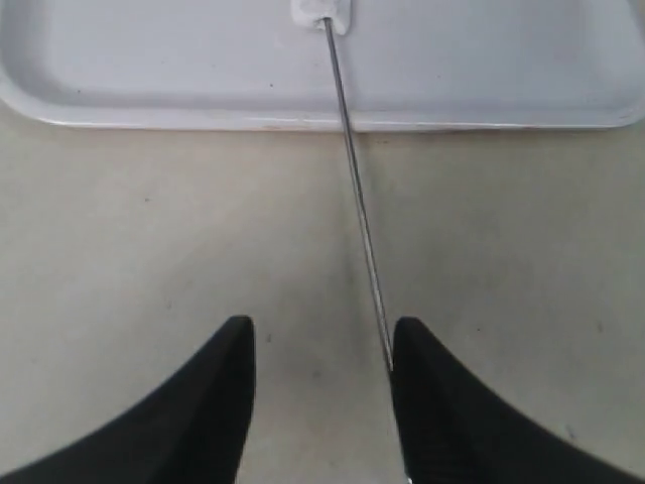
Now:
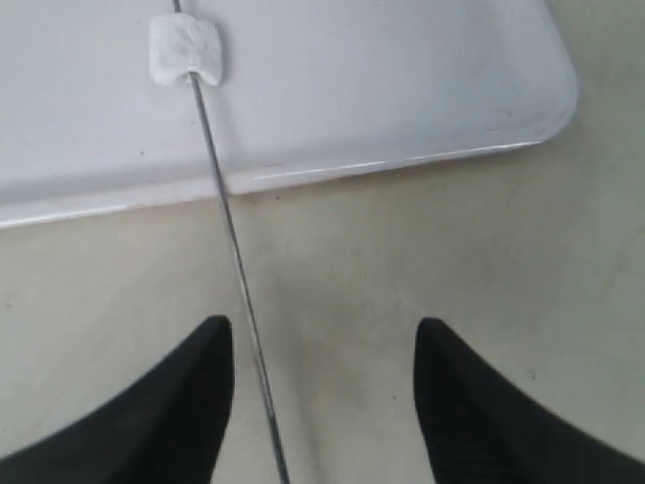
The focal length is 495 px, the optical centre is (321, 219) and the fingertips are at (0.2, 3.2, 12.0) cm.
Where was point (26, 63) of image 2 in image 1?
out of view
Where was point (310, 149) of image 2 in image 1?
[419, 103]
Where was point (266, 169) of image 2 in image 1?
[380, 114]
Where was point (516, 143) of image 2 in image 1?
[602, 125]
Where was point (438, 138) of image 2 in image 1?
[530, 111]
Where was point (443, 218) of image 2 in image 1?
[530, 183]
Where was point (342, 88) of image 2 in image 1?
[448, 53]
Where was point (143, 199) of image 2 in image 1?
[276, 122]
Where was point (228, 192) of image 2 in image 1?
[351, 128]
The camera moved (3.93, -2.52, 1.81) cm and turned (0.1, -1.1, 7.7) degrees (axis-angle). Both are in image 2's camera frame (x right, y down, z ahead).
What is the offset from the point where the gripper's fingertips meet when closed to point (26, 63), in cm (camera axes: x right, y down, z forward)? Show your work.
Same point in image 1: out of view, so can't triangulate
Depth by eye: about 17.0 cm
Right of the camera = (x - centre x) * depth / focal length = (26 - 321) * 17.0 / 495 = -10.1 cm
Down from the camera = (y - centre y) * depth / focal length = (63 - 219) * 17.0 / 495 = -5.4 cm
Offset = (right, down, depth) - fingertips = (-10.1, -5.4, 17.0) - (0.2, 3.2, 12.0) = (-10.3, -8.6, 5.0) cm
Between the fingers? no
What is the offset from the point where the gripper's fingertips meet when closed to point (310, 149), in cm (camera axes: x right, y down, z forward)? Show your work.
Same point in image 1: (419, 103)
Lens distortion: small
Without the rotation = (419, 103) rotated by (-0.1, 1.1, -7.7) degrees = (412, 91)
Disparity in x = 412 - 310 = 102 px
Pixels from centre = 412 - 321 = 91 px
Depth = (focal length * move right - pixels from centre * move ahead) / disparity = (495 * 3.93 - 91 * 1.81) / 102 = (1945.35 - 164.71) / 102 = 1780.64 / 102 = 17.5 cm
Right of the camera = (x - centre x) * depth / focal length = (310 - 321) * 17.5 / 495 = -0.4 cm
Down from the camera = (y - centre y) * depth / focal length = (149 - 219) * 17.5 / 495 = -2.5 cm
Offset = (right, down, depth) - fingertips = (-0.4, -2.5, 17.5) - (0.2, 3.2, 12.0) = (-0.6, -5.7, 5.5) cm
Between the fingers? no
